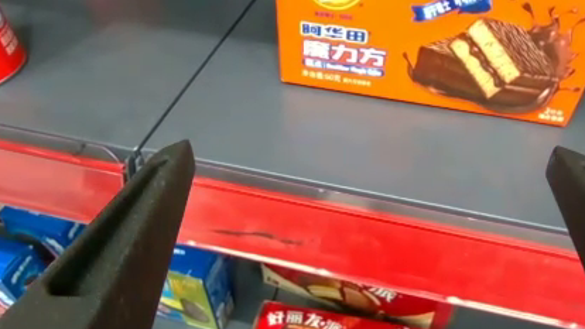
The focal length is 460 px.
Query: Quick one: the orange box at (458, 16) or the surface at (158, 57), which is farther out from the camera?
Result: the surface at (158, 57)
Query: Is the surface at (288, 75) or is the surface at (270, 34) the farther one from the camera?
Result: the surface at (270, 34)
Query: What's the range from the camera to the surface at (400, 270)?
Result: 24.1 centimeters
